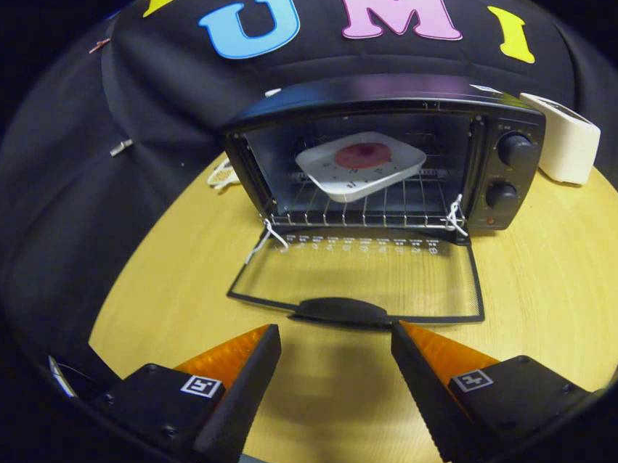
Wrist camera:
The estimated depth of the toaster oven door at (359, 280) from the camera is 10.4 inches.
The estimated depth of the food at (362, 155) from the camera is 11.6 inches.
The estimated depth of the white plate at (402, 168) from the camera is 9.9 inches.
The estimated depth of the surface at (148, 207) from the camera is 27.9 inches.
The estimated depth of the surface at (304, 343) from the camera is 8.9 inches.
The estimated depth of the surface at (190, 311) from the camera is 11.7 inches.
